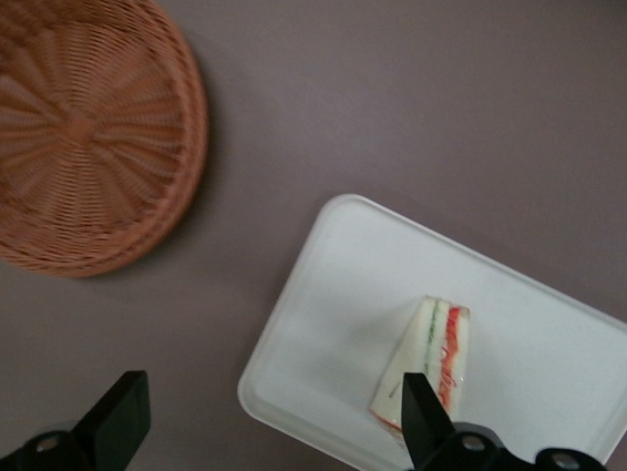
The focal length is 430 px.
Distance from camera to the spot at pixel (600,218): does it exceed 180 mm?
Yes.

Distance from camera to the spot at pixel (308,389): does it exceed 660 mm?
No.

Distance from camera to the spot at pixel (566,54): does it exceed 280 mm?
Yes.

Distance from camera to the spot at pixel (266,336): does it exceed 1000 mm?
No.

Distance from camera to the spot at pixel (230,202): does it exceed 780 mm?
No.

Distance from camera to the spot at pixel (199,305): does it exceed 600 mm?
No.

